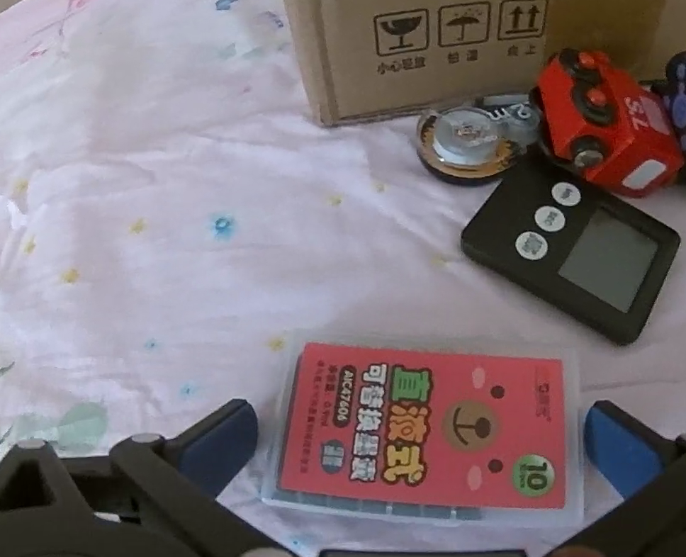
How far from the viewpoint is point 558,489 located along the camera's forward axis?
123 mm

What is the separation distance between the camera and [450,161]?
18.9 cm

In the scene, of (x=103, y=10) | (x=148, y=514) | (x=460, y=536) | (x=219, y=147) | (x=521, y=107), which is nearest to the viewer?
(x=148, y=514)

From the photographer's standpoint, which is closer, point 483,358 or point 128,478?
point 128,478

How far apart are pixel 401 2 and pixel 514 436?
0.482 feet

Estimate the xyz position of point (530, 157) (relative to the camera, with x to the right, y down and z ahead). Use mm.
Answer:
(69, -45, 184)

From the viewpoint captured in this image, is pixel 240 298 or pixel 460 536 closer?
pixel 460 536

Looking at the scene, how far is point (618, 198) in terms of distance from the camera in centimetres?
17.2

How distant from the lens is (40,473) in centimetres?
8.1

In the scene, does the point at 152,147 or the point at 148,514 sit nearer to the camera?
the point at 148,514

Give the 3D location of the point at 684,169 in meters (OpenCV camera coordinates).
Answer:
(0.124, -0.041, 0.162)

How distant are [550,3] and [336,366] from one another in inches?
6.04

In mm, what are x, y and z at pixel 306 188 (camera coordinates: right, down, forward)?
(-14, -34, 200)

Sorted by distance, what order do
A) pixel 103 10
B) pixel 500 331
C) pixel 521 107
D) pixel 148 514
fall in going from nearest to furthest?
pixel 148 514 → pixel 500 331 → pixel 521 107 → pixel 103 10

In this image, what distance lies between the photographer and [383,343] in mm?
163

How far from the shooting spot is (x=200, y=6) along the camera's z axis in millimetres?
290

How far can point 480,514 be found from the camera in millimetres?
127

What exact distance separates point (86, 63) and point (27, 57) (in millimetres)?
73

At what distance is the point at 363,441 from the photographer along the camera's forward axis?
0.456 feet

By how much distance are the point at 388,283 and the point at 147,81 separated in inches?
6.95

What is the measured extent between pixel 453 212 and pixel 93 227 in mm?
146

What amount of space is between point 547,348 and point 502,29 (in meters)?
0.12

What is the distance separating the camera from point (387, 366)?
149mm
